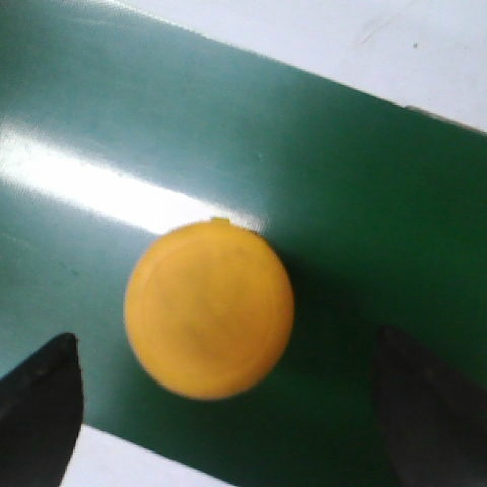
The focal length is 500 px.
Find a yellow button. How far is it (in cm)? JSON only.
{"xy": [210, 306], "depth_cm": 13.0}
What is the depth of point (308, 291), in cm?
18.3
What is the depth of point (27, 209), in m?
0.186
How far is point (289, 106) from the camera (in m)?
0.186
